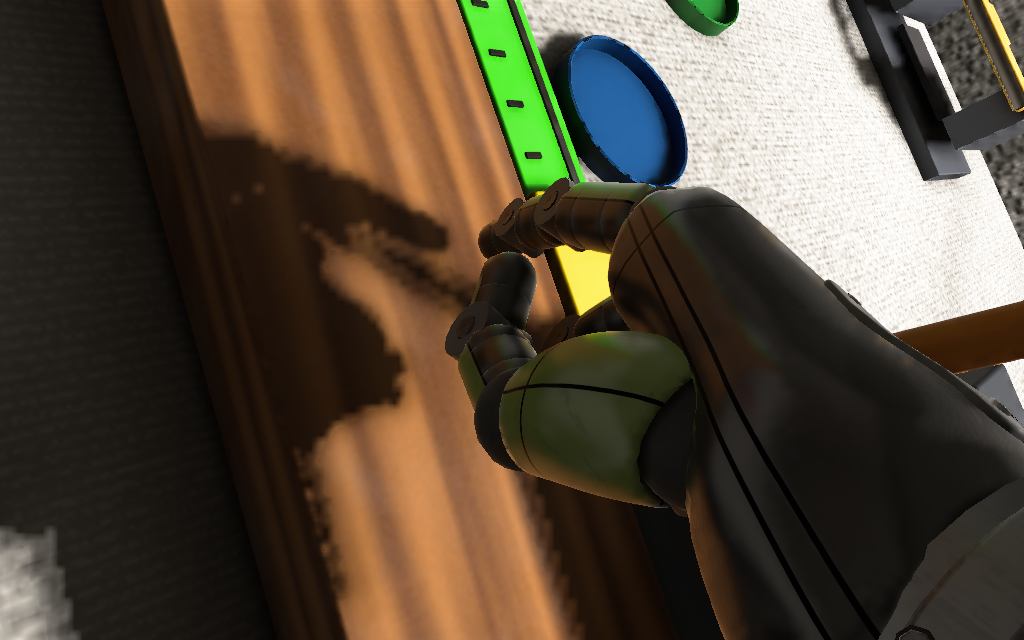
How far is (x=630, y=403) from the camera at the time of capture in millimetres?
99

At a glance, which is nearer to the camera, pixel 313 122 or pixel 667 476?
pixel 667 476

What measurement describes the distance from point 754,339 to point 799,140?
1.881 feet

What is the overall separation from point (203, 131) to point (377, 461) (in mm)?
109

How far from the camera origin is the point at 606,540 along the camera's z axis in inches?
9.18

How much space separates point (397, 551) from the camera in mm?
185

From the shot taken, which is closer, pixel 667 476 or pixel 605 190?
pixel 667 476

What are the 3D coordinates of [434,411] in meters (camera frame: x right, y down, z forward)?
(-0.025, 0.029, 0.206)

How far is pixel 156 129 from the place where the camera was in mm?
216

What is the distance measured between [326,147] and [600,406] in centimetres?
15.0

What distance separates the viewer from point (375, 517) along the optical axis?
7.26 inches

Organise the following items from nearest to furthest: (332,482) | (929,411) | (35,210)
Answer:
(929,411), (332,482), (35,210)

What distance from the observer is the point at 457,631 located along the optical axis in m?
0.189

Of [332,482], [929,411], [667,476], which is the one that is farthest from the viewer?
[332,482]

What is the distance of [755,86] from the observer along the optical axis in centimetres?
56.7

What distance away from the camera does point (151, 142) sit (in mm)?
223

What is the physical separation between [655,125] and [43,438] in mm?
386

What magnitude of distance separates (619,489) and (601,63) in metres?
0.380

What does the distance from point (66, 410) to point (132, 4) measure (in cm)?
13.3

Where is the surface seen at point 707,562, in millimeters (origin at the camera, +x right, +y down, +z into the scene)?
(26, 32, 85)

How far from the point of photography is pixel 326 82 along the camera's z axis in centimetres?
21.9

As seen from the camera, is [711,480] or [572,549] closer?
[711,480]

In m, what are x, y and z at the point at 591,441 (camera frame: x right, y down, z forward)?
(0.013, 0.019, 0.103)
